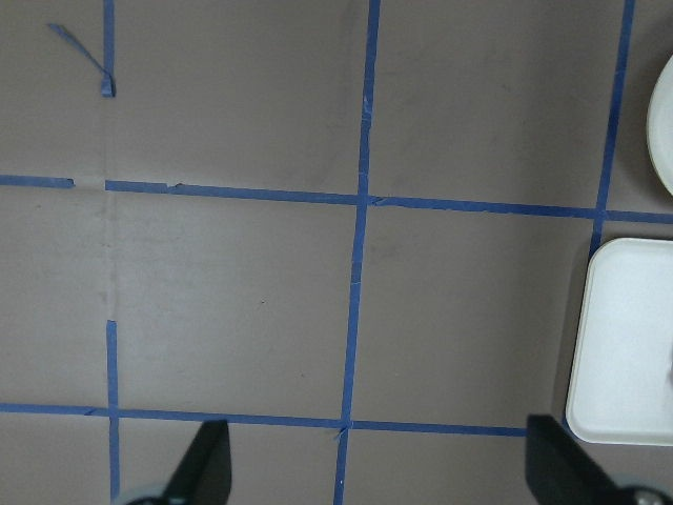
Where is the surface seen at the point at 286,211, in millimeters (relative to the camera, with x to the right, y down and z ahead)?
(-52, -40, 485)

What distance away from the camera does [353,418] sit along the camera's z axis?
1.723ft

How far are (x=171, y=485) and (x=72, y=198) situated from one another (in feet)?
1.449

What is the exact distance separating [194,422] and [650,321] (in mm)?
493

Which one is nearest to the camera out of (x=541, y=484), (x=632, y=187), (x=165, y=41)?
(x=541, y=484)

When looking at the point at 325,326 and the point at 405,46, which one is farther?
the point at 325,326

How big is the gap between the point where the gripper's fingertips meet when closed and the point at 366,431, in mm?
393

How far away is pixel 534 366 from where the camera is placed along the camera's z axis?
0.519 m

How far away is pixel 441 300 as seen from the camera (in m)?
0.504

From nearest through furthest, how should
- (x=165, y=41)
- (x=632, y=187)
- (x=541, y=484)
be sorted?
(x=541, y=484), (x=165, y=41), (x=632, y=187)

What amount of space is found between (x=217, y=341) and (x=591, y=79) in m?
0.451

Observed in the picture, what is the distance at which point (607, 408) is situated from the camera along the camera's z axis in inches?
20.72

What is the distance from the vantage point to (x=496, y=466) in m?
0.538

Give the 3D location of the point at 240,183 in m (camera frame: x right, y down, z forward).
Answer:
(-0.096, -0.067, 0.479)

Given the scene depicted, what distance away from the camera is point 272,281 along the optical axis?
49.7cm

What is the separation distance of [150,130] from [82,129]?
65 millimetres

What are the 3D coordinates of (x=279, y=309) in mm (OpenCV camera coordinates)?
(-61, 59, 502)

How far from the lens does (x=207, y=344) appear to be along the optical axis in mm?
507

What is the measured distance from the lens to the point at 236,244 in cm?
48.9

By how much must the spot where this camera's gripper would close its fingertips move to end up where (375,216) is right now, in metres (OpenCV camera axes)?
(0.025, -0.094, 0.327)

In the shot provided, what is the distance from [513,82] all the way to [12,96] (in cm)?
47.7

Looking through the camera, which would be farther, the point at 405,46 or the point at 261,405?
the point at 261,405

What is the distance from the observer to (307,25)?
45.4 cm

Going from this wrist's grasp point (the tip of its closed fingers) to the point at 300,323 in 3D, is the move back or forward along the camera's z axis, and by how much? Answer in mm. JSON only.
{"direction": "forward", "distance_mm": 345}

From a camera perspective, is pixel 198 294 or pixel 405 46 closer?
pixel 405 46

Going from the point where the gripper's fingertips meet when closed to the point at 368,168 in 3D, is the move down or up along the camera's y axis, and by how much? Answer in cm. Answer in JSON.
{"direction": "up", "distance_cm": 14.0}

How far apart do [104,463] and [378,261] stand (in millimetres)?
369
